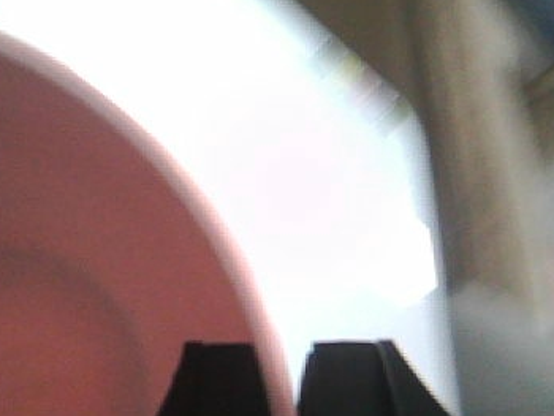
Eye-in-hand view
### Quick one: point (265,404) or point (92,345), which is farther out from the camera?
Point (92,345) is deeper.

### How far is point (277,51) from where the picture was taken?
69 centimetres.

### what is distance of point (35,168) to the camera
I'd say 14 centimetres.

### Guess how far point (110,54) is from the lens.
It's 50 centimetres away.

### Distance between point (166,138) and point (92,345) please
That's roughly 37 centimetres.

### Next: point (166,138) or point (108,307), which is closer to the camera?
Point (108,307) is in front.

